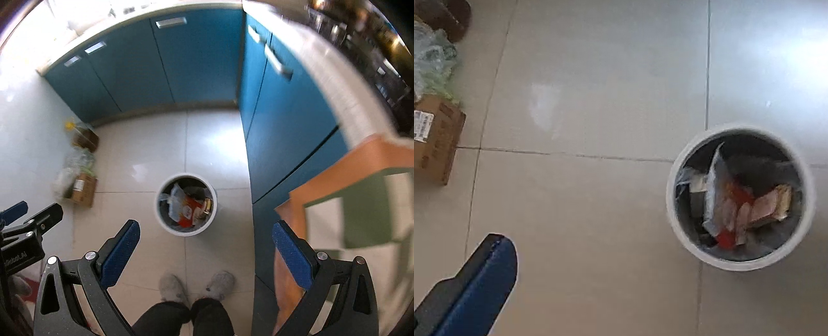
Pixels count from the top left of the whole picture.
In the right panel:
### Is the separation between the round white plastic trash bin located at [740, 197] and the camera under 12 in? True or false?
false

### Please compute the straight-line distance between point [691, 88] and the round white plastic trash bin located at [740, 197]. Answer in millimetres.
326 mm

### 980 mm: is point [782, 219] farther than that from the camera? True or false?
false

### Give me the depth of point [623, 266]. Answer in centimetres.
88.8 cm

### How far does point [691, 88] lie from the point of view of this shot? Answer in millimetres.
952 mm

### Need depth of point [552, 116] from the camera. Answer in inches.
39.3 in

